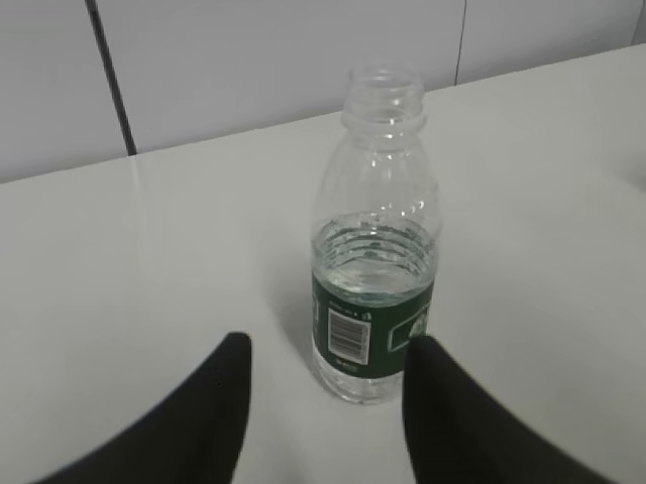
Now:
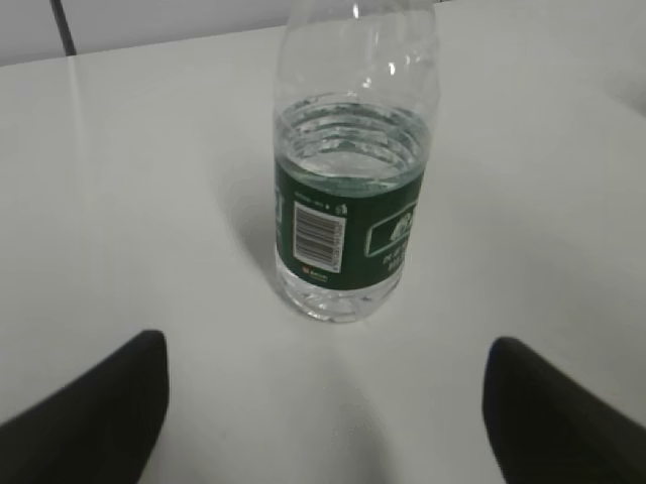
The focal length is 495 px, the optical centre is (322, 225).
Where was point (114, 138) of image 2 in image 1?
[172, 232]
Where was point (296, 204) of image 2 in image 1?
[330, 310]
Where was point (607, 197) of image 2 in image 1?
[608, 281]
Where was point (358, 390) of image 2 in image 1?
[385, 467]
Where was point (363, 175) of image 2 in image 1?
[384, 290]
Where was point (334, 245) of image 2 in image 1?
[362, 343]
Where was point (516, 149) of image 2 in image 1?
[524, 235]
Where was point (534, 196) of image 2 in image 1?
[541, 281]
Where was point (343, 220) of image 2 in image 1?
[368, 324]
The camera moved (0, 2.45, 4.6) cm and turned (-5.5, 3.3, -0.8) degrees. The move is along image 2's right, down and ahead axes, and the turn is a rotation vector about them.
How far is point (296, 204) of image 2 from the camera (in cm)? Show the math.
Match in image 1: (330, 310)
Lens distortion: small
Corrected for the turn = (330, 310) rotated by (5.5, -3.3, 0.8) degrees = (301, 262)
Parallax in y = 262 - 204 = 58 px
Pixels from centre = 262 - 225 = 37 px
Depth = (focal length * move down - pixels from centre * move ahead) / parallax = (495 * 2.45 - 37 * 4.6) / 58 = (1212.75 - 170.2) / 58 = 1042.55 / 58 = 18.0 cm
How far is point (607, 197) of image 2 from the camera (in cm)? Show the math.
Match in image 1: (608, 281)
Lens distortion: small
Corrected for the turn = (608, 281) rotated by (5.5, -3.3, 0.8) degrees = (569, 236)
Parallax in y = 236 - 197 = 39 px
Pixels from centre = 236 - 225 = 11 px
Depth = (focal length * move down - pixels from centre * move ahead) / parallax = (495 * 2.45 - 11 * 4.6) / 39 = (1212.75 - 50.6) / 39 = 1162.15 / 39 = 29.8 cm
